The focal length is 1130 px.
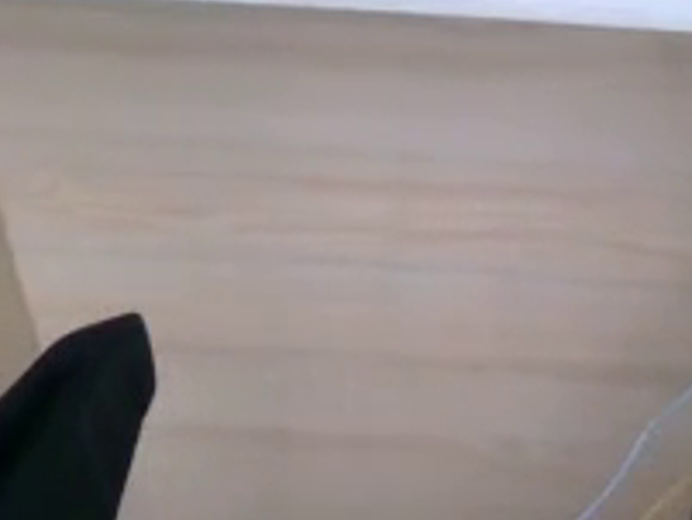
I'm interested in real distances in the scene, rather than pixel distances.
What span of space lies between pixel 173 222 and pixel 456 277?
252 mm

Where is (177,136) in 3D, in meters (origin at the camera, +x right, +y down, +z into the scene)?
(-0.133, -0.098, 0.986)

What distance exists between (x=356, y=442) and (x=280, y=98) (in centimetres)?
40.6

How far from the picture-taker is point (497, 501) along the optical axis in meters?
1.235

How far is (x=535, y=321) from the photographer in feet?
3.494

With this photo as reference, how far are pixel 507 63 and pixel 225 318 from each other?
37.6 centimetres

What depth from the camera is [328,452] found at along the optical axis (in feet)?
3.980

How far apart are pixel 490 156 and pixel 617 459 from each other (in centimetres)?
39.6

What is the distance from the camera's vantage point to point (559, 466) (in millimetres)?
1187

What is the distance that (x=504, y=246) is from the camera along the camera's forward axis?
1017 millimetres

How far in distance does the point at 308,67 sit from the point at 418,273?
8.69 inches

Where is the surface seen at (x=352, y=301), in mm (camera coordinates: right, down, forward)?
(10, 41, 1075)

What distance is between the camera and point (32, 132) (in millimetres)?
1000

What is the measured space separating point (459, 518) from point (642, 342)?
0.325m

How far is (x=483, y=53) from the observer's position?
90.6 centimetres

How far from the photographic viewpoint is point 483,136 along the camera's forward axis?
0.949m

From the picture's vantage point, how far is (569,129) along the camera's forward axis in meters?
0.936

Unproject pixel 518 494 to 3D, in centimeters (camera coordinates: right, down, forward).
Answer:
(19.0, 25.7, 122.3)
